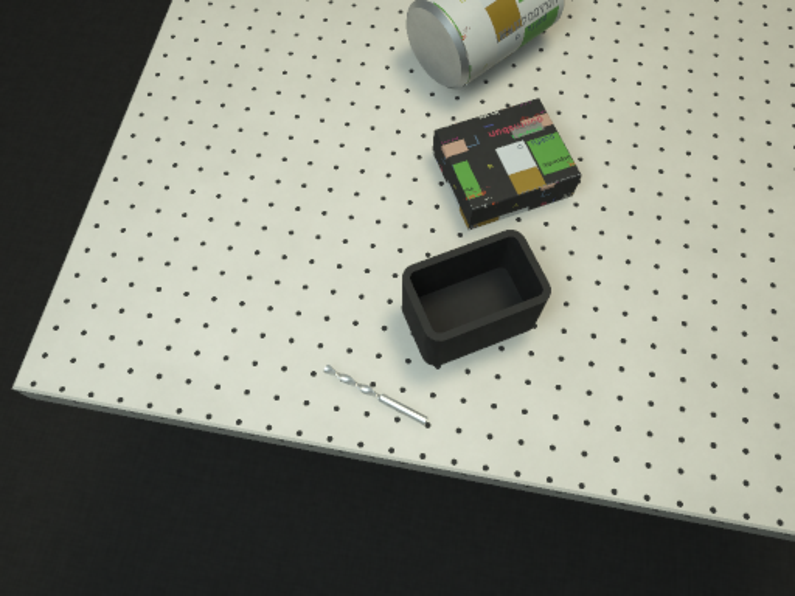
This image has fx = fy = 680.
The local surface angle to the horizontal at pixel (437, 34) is 90°.
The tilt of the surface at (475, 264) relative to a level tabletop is 90°.
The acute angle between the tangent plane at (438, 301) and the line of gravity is 90°.
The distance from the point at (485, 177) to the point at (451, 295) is 0.090 m.
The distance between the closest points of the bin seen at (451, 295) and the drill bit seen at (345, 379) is 0.034 m.
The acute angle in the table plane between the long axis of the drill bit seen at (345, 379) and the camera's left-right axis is 28°.
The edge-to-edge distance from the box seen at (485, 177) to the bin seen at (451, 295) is 0.033 m.
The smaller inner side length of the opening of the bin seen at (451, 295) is 0.046 m.
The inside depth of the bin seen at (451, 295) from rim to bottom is 0.048 m.
